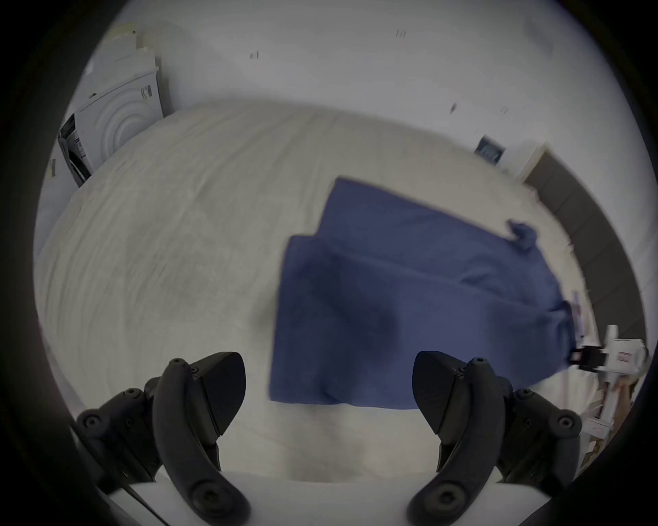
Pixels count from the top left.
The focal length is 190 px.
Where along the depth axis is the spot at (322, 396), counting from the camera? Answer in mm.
about 154 millimeters
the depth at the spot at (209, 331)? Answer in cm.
about 16.9 centimeters
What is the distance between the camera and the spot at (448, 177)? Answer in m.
about 0.406 meters
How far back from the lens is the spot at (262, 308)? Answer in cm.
about 19.0 centimeters
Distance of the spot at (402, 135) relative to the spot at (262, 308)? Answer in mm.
about 664 millimeters
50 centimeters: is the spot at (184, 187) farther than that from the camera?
no
